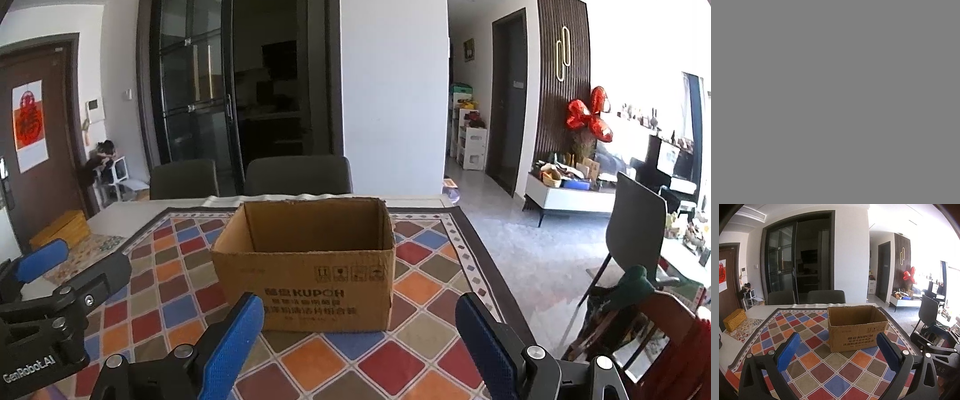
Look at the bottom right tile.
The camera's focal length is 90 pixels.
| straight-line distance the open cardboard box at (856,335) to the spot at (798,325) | 37.8 cm |
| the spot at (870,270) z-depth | 382.8 cm |
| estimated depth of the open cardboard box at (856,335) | 32.7 cm |
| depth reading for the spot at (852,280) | 153.1 cm |
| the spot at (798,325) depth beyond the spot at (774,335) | 10.5 cm |
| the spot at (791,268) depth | 147.9 cm |
